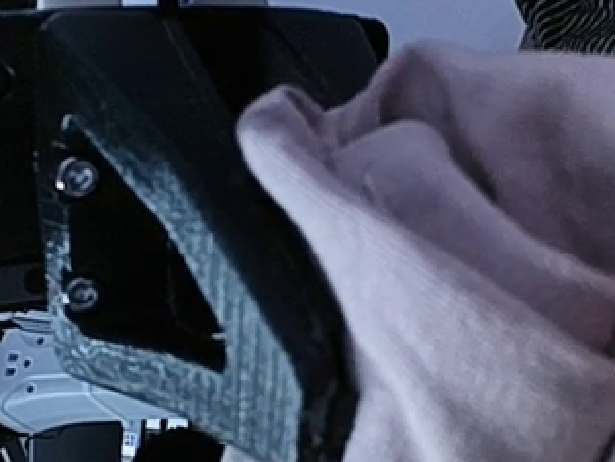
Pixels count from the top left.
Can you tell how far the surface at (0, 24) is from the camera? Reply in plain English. Somewhere near 109 millimetres.
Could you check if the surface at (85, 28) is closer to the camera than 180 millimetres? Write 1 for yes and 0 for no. 1
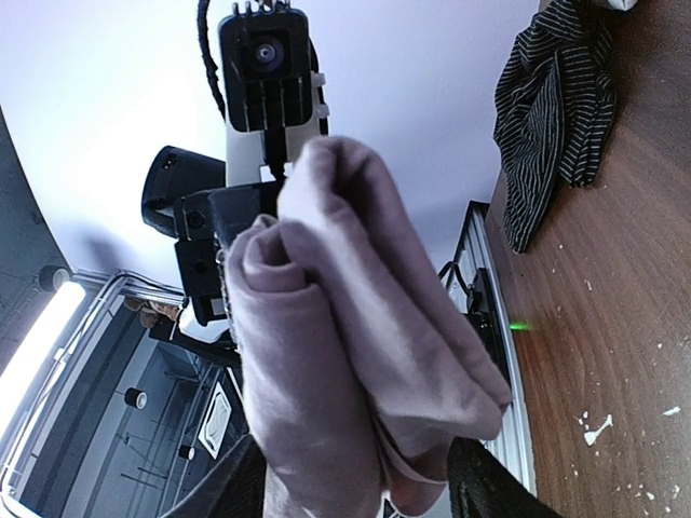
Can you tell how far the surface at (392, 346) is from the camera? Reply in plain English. Somewhere near 64 millimetres.
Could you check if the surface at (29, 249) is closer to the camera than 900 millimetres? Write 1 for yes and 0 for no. 0
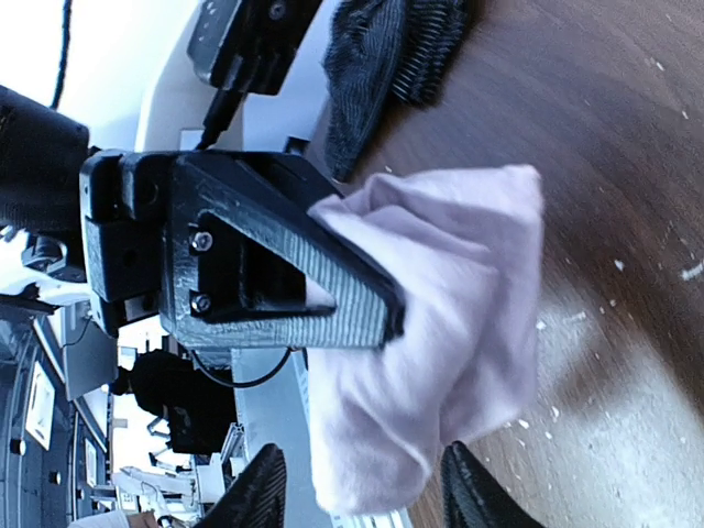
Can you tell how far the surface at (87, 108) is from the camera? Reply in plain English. Somewhere near 396 millimetres.
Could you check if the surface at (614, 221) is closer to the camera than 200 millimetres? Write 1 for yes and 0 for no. 1
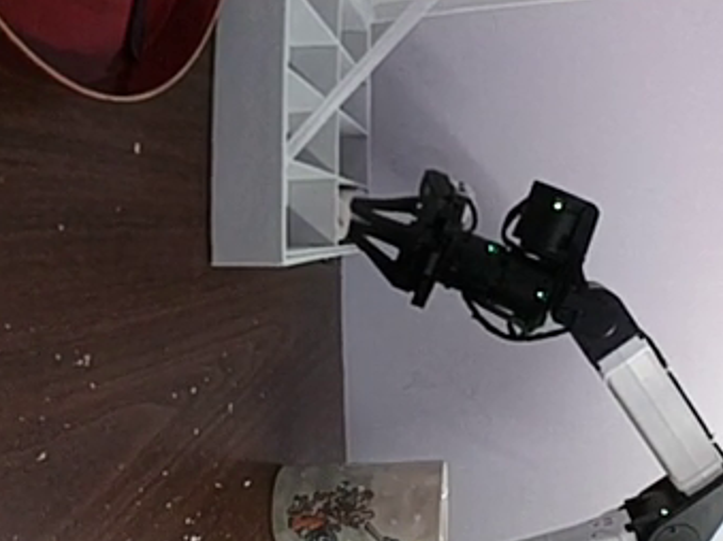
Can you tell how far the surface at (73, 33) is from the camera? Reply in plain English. Somewhere near 281 millimetres.
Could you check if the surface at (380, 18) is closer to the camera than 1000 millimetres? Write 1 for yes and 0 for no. 1
